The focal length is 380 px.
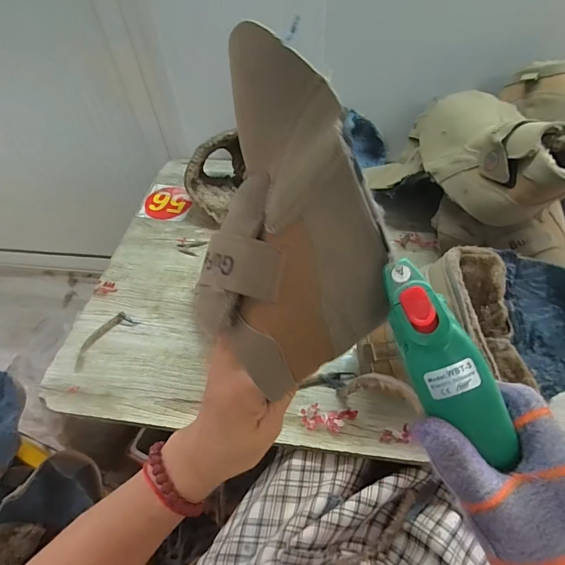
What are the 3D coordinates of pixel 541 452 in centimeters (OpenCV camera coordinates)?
(13.4, 8.8, 19.6)

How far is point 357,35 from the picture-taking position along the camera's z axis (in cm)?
76.4

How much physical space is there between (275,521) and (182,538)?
1.717 ft

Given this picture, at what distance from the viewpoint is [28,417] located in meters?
1.078

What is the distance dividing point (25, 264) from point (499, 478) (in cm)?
178.7

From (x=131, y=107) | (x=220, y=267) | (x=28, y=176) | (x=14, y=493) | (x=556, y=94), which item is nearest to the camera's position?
(x=220, y=267)

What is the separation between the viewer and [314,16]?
743 mm

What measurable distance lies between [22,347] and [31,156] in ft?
3.550

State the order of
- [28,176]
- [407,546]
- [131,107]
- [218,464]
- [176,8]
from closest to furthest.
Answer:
[218,464] → [407,546] → [176,8] → [131,107] → [28,176]

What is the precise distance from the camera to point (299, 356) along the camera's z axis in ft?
0.762

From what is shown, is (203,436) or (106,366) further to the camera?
(106,366)

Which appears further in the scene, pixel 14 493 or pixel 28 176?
pixel 28 176

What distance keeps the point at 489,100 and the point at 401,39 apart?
10.43 inches

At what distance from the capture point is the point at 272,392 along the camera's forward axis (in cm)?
24.2

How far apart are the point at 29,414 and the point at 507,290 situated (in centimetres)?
122.6

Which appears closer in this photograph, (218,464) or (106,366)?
(218,464)

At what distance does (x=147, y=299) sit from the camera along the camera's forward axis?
615 millimetres

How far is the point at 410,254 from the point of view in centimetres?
67.1

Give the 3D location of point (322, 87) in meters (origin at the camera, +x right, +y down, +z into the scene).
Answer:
(0.023, -0.113, 0.220)

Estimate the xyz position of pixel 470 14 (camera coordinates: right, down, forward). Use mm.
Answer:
(351, -500, 705)

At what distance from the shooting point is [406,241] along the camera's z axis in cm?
68.8

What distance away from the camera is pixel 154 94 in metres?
0.832

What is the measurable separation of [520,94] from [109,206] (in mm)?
2101
